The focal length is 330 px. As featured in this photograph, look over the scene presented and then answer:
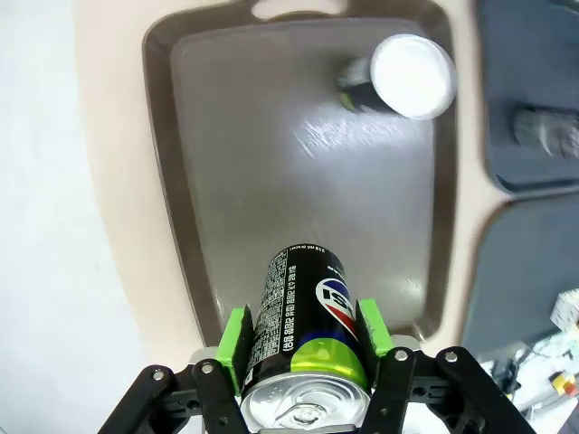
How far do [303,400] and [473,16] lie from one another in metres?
0.375

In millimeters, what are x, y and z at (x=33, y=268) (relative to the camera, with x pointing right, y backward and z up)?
(-342, -342, -62)

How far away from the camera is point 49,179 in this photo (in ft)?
0.992

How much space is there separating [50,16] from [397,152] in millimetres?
408

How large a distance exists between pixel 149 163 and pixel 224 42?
0.452ft

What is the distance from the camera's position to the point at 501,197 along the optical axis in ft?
1.109

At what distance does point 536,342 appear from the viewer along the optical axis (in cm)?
42.9

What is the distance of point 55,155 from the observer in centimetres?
29.3

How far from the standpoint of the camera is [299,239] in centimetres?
33.9

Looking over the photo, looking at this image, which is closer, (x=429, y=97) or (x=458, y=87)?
(x=429, y=97)

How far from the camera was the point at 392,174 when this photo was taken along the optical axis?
319 mm

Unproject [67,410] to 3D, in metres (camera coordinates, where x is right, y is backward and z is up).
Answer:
(-0.430, -0.453, -0.365)

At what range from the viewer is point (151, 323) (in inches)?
14.79

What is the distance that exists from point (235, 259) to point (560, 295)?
1.697 ft

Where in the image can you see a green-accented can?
(303, 299)

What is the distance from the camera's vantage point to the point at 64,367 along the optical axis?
408 millimetres

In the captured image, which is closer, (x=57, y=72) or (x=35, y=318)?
(x=57, y=72)

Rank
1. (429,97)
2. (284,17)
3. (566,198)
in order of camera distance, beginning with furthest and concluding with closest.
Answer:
(566,198), (284,17), (429,97)
